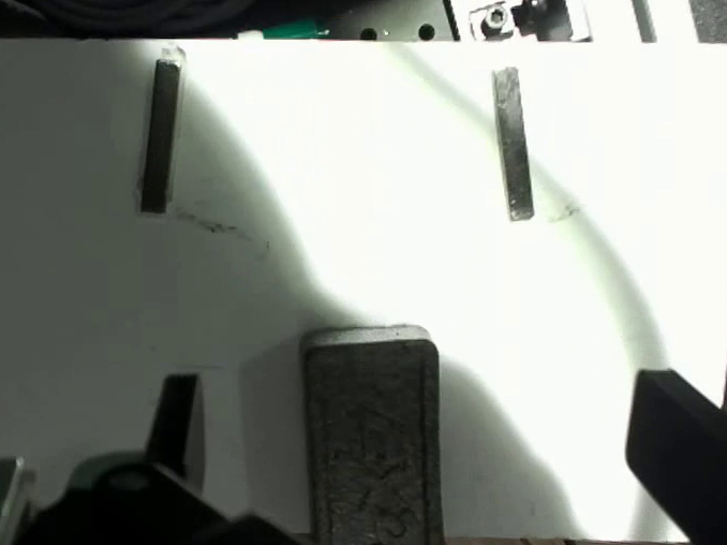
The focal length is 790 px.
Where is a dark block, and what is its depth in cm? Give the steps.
Location: (372, 452)
Opposite edges: (307, 455), (439, 449)
Size in pixels = √((439 - 307)² + (455 - 449)²) = 132 px
Real size ≈ 5.0 cm
Depth = focal length × real size / size in pixels = 790 × 5.0 / 132 = 29.9 cm
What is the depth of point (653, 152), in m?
0.304
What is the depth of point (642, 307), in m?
0.312
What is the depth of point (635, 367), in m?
0.315
